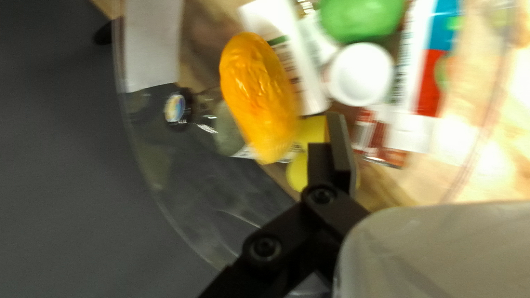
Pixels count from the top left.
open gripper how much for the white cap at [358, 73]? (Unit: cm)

Around 5.1 cm

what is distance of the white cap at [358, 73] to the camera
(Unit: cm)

Around 27.7 cm

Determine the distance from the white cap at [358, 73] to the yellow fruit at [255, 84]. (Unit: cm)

Around 8.5 cm

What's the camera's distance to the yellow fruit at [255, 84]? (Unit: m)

Around 0.302 m

